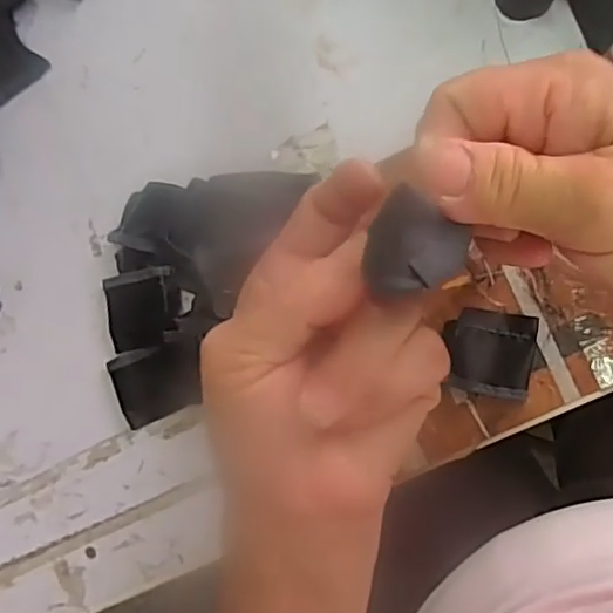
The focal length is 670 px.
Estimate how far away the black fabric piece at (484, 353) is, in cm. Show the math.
Opposite edges: (441, 332), (538, 332)
True size ≈ 5.6 cm
Size in the image = 538 − 441 = 97 px
Distance from the camera = focal length × true size ÷ size in the image = 670 × 5.6 ÷ 97 = 38.7 cm
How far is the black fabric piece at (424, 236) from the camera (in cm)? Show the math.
Opposite edges: (405, 183), (405, 297)
True size ≈ 3.1 cm
Size in the image = 297 − 183 = 114 px
Distance from the camera = focal length × true size ÷ size in the image = 670 × 3.1 ÷ 114 = 18.2 cm
